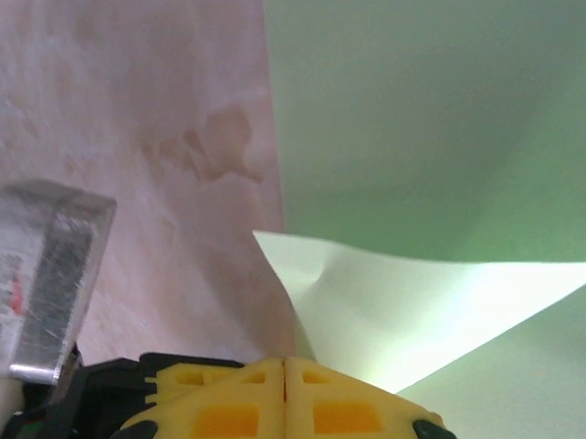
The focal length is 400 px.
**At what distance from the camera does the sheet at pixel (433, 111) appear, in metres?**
It's 0.101 metres away.

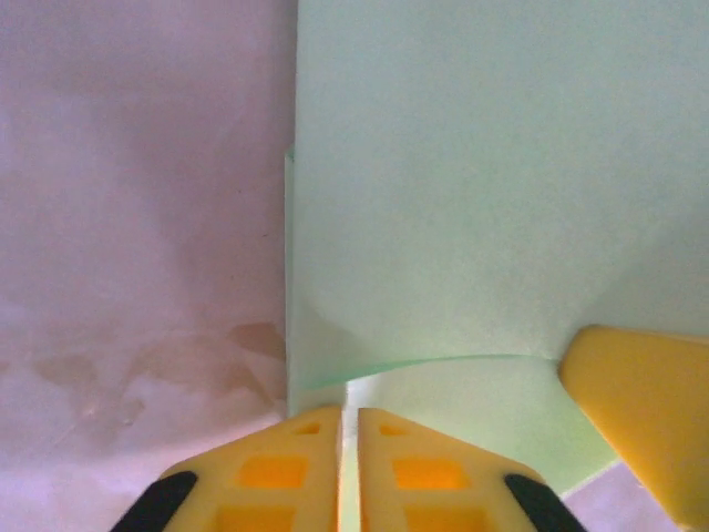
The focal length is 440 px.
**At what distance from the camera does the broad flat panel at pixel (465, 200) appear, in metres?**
It's 0.098 metres away.

